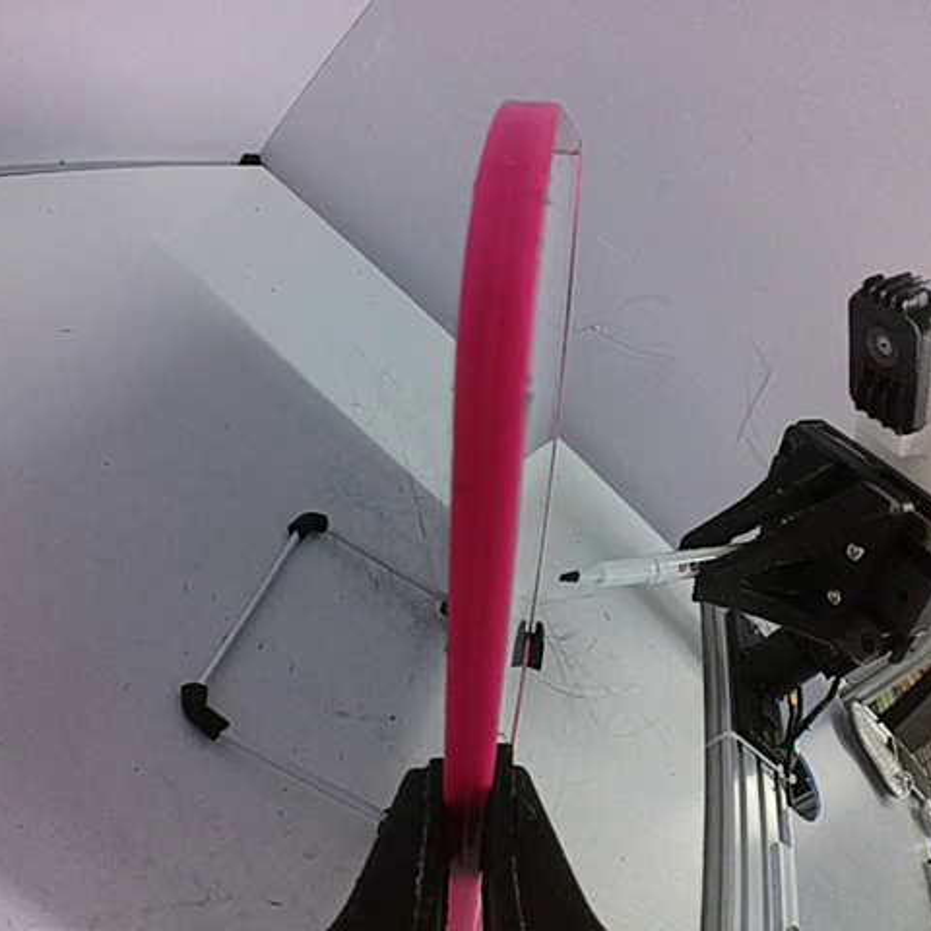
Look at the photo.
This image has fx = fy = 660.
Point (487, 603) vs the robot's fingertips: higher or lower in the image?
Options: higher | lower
higher
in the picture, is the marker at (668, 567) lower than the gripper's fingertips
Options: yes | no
no
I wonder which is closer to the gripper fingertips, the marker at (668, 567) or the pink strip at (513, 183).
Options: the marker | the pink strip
the pink strip
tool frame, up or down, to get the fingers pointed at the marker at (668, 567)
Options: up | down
down
